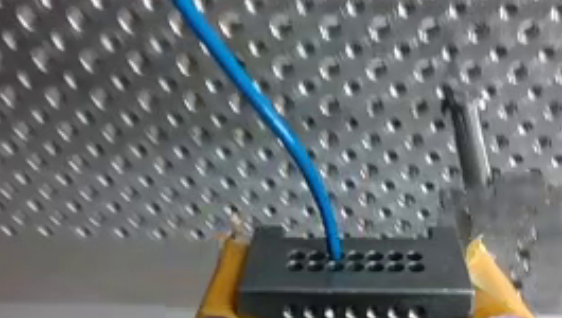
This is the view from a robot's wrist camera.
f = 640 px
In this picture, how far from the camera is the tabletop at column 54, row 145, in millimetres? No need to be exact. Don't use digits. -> Three hundred twenty-three millimetres.
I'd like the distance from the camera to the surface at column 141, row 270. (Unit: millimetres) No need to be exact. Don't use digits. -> Three hundred eighty-one millimetres.
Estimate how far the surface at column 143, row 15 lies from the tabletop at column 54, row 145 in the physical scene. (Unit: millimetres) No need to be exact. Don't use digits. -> Ninety-three millimetres.
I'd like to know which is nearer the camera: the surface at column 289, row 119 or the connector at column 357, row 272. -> The connector at column 357, row 272.
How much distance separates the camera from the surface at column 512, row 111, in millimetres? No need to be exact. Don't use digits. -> Two hundred eighty-three millimetres.
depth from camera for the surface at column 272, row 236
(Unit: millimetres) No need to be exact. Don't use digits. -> One hundred thirty-six millimetres.
